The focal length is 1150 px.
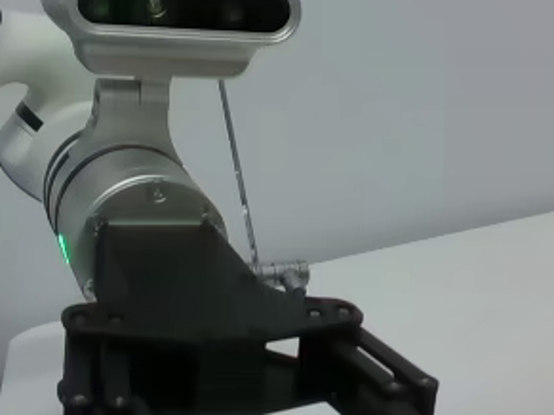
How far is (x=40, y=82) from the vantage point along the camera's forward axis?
57.9cm

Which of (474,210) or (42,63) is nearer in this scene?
(42,63)

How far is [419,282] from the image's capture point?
810mm

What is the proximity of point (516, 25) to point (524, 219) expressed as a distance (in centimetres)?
14.9

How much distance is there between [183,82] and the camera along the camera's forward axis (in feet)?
2.785

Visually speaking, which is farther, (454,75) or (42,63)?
(454,75)

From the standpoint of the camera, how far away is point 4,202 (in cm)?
83.3

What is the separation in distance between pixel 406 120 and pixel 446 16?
0.083m

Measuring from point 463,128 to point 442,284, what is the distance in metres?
0.142

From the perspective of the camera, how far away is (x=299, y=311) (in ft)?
1.299

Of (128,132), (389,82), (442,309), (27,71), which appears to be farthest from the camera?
(389,82)

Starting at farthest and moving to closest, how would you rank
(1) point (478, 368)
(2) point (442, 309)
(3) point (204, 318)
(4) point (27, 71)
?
(2) point (442, 309) > (1) point (478, 368) > (4) point (27, 71) > (3) point (204, 318)

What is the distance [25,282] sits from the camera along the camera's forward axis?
0.847m

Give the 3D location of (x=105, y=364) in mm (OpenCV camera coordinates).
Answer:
(-54, 50, 367)

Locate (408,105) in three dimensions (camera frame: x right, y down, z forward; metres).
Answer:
(0.099, -0.077, 0.872)

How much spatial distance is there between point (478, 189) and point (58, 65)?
1.365 ft

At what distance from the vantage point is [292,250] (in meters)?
0.884

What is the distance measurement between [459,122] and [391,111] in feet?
0.175

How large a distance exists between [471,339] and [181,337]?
36.6 cm

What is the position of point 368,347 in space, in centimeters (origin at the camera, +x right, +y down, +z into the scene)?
(3.1, 4.7, 39.8)

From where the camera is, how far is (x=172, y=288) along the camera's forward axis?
15.77 inches

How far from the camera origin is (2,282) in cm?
84.5

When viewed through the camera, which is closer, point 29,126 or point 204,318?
point 204,318
